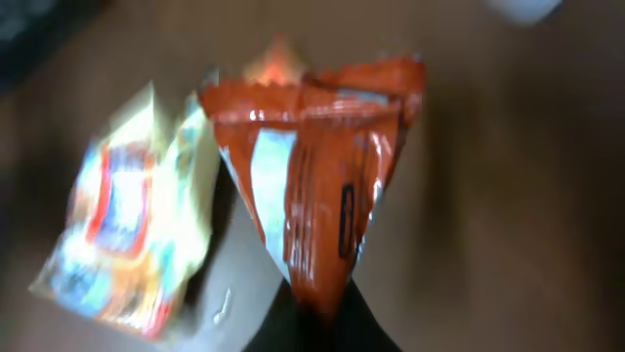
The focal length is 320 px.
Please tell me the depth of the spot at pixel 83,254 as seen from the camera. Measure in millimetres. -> 243 millimetres.
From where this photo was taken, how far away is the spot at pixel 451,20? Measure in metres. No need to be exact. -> 0.27 metres.
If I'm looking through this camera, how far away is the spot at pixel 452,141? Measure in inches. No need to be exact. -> 10 inches.
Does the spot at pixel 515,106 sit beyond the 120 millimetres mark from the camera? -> Yes.
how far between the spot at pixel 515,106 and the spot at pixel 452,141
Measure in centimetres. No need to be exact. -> 6 centimetres.
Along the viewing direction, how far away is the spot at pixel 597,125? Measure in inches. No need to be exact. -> 10 inches.
